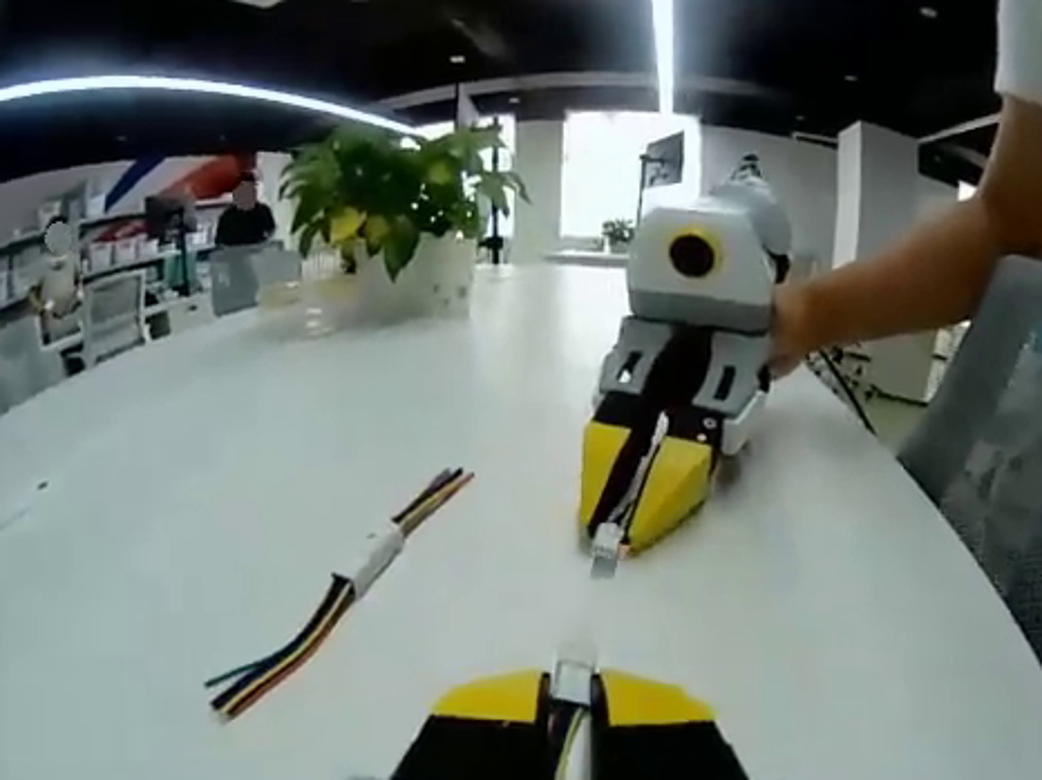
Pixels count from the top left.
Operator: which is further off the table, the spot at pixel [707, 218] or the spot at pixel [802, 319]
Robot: The spot at pixel [707, 218] is higher.
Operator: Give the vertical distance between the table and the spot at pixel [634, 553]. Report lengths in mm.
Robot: Its height is 0 millimeters.
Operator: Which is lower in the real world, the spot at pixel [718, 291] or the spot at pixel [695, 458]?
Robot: The spot at pixel [695, 458] is lower.
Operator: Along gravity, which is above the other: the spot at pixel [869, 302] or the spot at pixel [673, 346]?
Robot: The spot at pixel [869, 302] is higher.
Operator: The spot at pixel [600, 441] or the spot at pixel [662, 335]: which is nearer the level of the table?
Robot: It's the spot at pixel [600, 441].
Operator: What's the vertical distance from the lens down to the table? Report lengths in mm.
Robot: It's 116 millimeters up.
